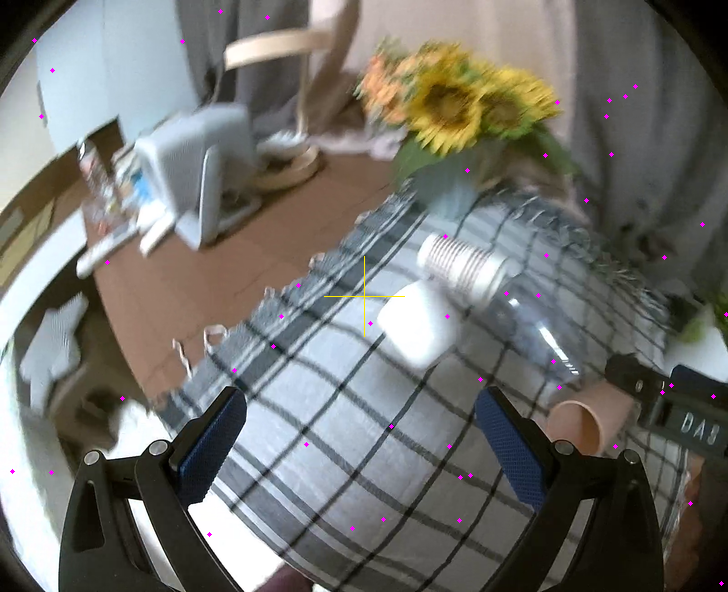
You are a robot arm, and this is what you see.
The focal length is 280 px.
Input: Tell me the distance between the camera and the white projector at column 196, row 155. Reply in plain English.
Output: The depth is 0.264 m.
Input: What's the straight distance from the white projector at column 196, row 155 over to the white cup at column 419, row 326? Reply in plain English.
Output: About 0.326 m, straight-line.
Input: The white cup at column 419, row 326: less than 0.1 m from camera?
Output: no
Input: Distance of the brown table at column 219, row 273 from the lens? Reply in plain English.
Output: Around 0.339 m.
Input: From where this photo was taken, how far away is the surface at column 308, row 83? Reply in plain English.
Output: The surface at column 308, row 83 sits about 0.441 m away.
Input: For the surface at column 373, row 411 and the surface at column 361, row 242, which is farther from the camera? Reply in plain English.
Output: I'd go with the surface at column 361, row 242.
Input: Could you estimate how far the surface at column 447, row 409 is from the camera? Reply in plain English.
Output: 0.243 m.
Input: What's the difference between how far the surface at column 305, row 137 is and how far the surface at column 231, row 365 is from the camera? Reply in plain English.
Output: That's about 0.227 m.
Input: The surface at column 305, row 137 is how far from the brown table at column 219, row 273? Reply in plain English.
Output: About 0.346 m.
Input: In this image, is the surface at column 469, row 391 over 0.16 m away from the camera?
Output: yes
